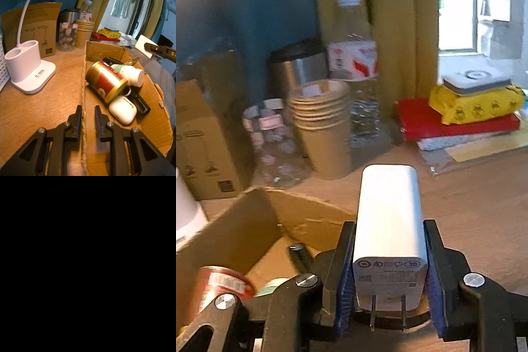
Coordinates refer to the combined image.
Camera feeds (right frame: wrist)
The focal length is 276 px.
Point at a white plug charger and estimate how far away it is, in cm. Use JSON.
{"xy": [389, 221], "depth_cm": 10.6}
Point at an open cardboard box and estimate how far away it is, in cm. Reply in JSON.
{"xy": [183, 257], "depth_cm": 16.7}
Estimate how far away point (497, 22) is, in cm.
187.4
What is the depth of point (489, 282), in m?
0.077
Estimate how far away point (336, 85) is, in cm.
32.9
